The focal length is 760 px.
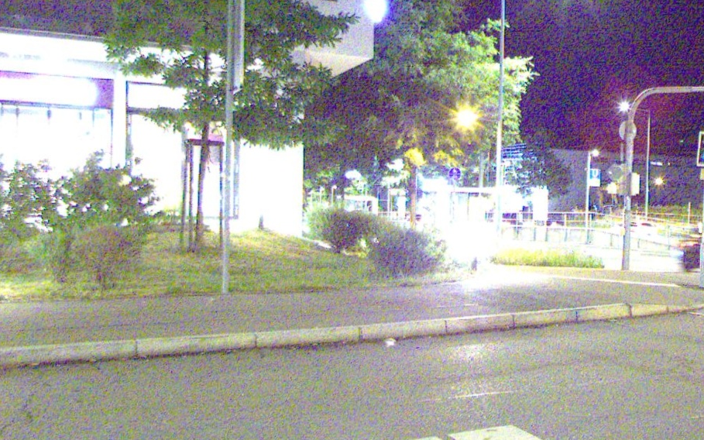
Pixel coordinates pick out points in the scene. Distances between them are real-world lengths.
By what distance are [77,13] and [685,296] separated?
15941 millimetres

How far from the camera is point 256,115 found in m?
14.5

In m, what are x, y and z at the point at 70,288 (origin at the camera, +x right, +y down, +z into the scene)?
(-3.21, 0.76, 9.40)

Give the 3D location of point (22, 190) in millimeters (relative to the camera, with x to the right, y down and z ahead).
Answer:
(-4651, -423, 11725)

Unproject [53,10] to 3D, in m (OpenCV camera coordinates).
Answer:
(-7.22, -4.97, 19.92)

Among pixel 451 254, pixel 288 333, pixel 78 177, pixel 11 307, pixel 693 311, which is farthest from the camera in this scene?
pixel 451 254

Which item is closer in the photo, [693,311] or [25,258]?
[693,311]

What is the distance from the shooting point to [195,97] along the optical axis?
1378cm

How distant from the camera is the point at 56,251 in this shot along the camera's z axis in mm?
10064

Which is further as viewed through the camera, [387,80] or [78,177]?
[387,80]

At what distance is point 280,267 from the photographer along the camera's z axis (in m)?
12.0

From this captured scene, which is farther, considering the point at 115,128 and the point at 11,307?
the point at 115,128

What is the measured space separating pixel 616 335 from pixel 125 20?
1034cm

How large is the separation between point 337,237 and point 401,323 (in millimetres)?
9696

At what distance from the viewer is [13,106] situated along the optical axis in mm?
20177

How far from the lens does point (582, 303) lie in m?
9.87

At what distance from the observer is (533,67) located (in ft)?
112

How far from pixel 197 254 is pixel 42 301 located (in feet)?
16.5

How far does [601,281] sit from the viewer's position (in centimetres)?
1266

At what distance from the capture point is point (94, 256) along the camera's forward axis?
9795mm

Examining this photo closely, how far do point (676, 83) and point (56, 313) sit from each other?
19.3m

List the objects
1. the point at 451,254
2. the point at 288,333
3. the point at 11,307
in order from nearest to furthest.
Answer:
the point at 288,333 → the point at 11,307 → the point at 451,254

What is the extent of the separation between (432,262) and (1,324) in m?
7.13
